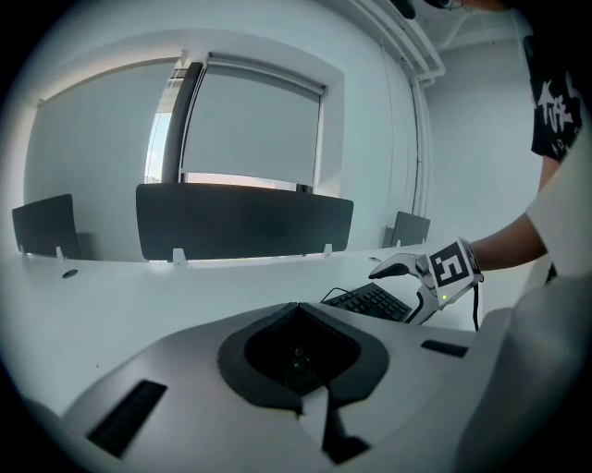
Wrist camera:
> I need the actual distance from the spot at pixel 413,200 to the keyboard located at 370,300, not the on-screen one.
around 1382 millimeters
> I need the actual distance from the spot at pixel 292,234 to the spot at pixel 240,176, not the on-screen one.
around 408 millimeters
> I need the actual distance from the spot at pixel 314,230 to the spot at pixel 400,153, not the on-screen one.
around 1035 millimeters
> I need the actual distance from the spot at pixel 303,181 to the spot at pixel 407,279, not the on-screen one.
around 684 millimeters
